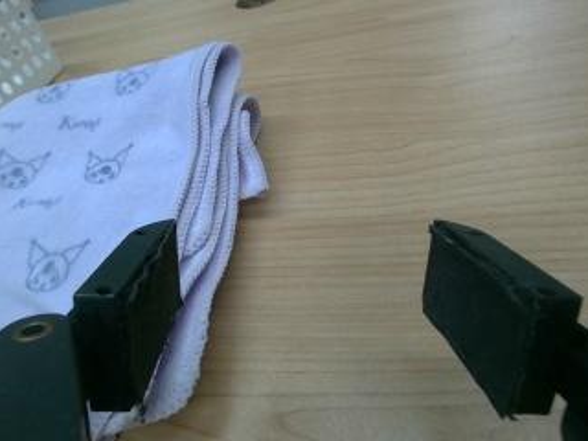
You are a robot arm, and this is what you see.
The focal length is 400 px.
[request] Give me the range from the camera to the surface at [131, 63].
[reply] 34.1 cm.
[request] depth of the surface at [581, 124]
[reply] 18.5 cm.
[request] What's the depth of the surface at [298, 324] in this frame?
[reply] 14.3 cm.
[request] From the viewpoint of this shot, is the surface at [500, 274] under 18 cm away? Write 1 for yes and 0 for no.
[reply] 1
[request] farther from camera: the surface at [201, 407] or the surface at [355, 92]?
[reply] The surface at [355, 92].
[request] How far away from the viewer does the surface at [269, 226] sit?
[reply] 17.8 cm.
